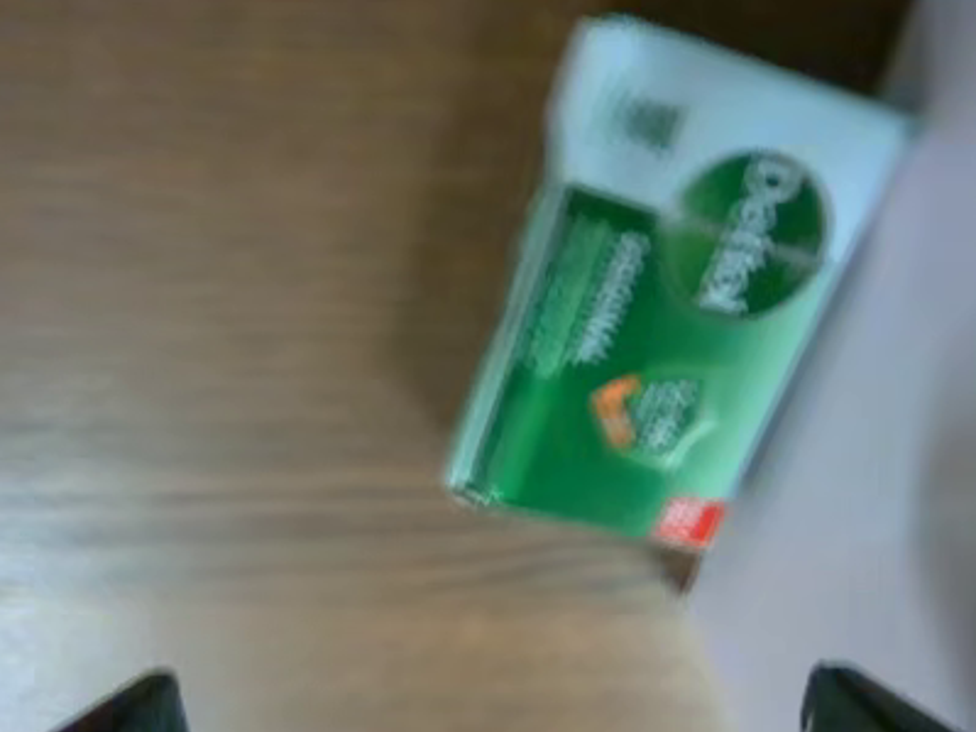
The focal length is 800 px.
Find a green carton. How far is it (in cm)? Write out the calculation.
Position in the image: (717, 160)
Edge pixels: (595, 523), (749, 60)
Span in the image = √((749 − 595)² + (523 − 60)²) = 488 px
True span ≈ 8.3 cm
Distance = focal length × true span ÷ span in the image = 800 × 8.3 ÷ 488 = 13.6 cm
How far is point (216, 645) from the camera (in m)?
0.198
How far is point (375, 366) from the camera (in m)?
0.167
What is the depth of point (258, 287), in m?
0.159
